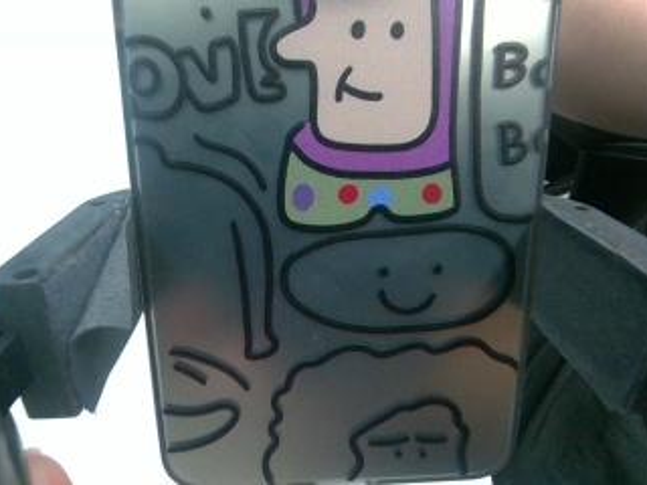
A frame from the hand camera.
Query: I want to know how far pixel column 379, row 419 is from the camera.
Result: 11.5 centimeters
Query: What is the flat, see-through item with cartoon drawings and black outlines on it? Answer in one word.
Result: Case
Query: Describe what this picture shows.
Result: A clear, rounded-corner case printed with cartoon faces and lettering sits between two dark gripper jaws.
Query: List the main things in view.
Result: A clear case with cartoon drawings, dark gripper jaws, part of a person's skin
